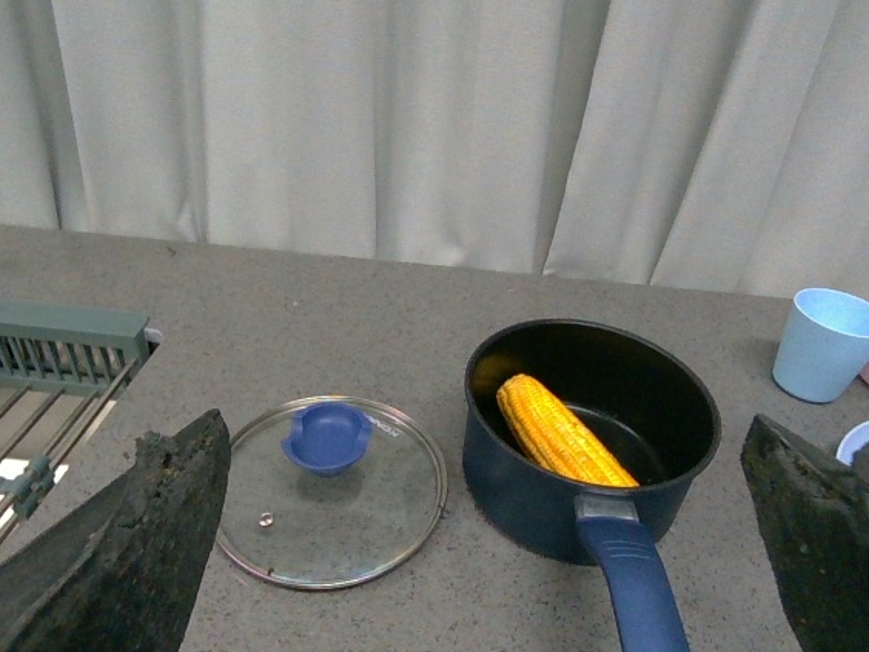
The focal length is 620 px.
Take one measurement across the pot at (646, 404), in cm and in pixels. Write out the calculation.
Physical size ≈ 13.5 cm
Edges: (469, 488), (678, 507)
Size in pixels = √((678 - 469)² + (507 - 488)²) = 210 px
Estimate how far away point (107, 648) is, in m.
0.07
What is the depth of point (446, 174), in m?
0.67
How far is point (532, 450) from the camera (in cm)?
42.1
